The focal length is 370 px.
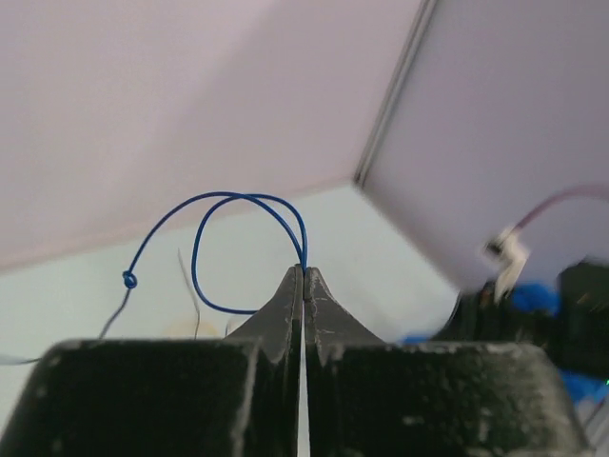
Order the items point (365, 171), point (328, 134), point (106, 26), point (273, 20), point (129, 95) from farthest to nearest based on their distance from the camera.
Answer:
point (365, 171) → point (328, 134) → point (273, 20) → point (129, 95) → point (106, 26)

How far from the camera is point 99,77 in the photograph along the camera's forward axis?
21.70 inches

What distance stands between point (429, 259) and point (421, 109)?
14.86 inches

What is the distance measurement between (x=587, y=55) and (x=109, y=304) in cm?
92.2

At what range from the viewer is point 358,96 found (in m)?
0.898

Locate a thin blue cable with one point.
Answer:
[242,196]

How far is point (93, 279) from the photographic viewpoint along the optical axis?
68.1 cm

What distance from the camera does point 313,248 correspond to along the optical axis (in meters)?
0.862

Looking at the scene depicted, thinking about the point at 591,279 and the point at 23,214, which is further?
the point at 23,214

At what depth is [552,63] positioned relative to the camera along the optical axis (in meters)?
0.658

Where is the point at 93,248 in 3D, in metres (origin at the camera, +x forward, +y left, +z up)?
(0.727, 0.422, -0.033)

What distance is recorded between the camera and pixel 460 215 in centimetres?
89.9

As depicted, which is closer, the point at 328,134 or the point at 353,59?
the point at 353,59

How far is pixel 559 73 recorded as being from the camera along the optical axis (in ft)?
2.148

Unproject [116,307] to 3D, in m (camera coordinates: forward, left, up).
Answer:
(0.652, 0.337, -0.135)

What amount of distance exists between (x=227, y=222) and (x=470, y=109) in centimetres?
59.5

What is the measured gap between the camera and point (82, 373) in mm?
33
